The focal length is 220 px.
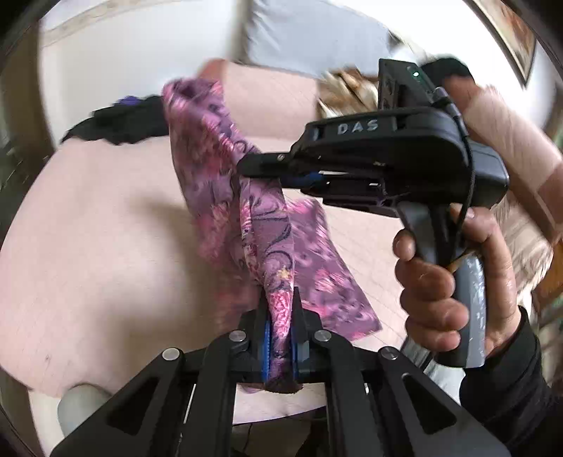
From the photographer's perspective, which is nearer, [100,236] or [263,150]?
[100,236]

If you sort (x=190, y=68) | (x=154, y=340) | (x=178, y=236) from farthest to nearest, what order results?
(x=190, y=68), (x=178, y=236), (x=154, y=340)

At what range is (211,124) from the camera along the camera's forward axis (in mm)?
139

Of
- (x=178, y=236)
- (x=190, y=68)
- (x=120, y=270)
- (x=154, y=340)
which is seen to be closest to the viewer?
(x=154, y=340)

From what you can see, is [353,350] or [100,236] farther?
[100,236]

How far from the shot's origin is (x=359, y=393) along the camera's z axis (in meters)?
0.045

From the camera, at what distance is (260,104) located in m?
0.611

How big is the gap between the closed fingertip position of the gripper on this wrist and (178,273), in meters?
0.227

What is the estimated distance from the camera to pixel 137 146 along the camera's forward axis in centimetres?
47.1

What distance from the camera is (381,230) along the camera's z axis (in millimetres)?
470

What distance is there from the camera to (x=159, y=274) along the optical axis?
28.8 centimetres

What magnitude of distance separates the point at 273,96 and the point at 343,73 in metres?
0.255

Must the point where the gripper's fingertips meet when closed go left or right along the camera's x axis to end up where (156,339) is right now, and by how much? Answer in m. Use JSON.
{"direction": "left", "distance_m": 0.163}

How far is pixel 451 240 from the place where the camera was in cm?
7.9

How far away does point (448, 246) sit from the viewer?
8.0 centimetres

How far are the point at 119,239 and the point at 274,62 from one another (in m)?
0.764

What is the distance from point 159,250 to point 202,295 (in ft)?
0.352

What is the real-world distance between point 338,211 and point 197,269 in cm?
32.7

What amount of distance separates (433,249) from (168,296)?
1.012ft

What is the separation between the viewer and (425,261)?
0.273ft

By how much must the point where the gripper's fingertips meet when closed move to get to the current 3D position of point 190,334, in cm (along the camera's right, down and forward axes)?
(-11.8, 9.6, 11.7)

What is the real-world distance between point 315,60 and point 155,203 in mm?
759

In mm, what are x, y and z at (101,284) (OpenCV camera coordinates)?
(-276, 75, 245)

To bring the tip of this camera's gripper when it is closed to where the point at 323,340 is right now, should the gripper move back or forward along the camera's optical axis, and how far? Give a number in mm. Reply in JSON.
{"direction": "back", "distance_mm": 59}

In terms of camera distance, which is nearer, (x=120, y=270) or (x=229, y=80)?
(x=120, y=270)

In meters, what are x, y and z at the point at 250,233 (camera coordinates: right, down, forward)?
(-0.016, -0.001, 0.121)

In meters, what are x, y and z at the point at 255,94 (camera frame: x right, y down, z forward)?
(-0.077, -0.459, 0.589)
